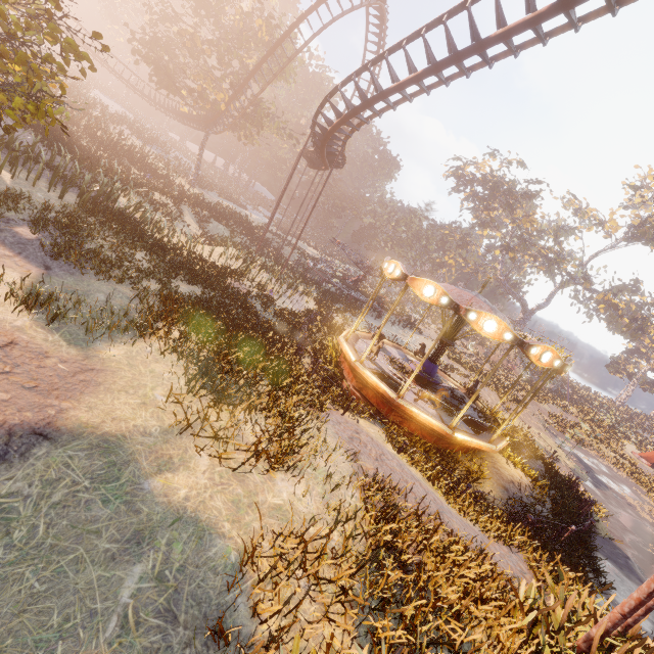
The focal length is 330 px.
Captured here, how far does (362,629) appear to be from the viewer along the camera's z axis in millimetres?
3904

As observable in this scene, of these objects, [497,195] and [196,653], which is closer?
[196,653]

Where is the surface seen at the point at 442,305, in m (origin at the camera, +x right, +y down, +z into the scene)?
(3.55, -0.67, 10.00)

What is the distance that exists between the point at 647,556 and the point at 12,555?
21455 mm

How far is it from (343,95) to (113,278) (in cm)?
1399

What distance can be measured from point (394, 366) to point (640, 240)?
5779 centimetres

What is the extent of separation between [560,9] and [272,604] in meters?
15.2

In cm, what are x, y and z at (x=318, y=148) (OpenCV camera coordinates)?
(-56, -1155, 2117)

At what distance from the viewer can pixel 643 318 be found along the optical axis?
1900 inches

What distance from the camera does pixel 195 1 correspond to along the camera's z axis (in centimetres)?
2844

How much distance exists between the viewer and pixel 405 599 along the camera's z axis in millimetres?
4578

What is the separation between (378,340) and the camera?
1620cm

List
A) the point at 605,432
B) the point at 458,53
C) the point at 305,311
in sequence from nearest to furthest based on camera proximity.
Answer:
the point at 458,53 < the point at 305,311 < the point at 605,432

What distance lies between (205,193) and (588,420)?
5196 cm

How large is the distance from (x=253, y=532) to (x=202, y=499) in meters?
0.87

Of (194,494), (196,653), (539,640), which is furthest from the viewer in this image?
(539,640)

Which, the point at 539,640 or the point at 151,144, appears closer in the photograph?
the point at 539,640

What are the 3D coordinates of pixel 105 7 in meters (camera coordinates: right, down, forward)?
(-33.28, -48.03, 49.19)

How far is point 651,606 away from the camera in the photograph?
5859 millimetres

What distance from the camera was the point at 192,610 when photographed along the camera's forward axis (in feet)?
10.7

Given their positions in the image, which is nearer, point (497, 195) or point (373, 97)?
point (373, 97)

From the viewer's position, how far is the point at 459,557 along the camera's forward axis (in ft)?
18.4

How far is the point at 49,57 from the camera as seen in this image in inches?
176
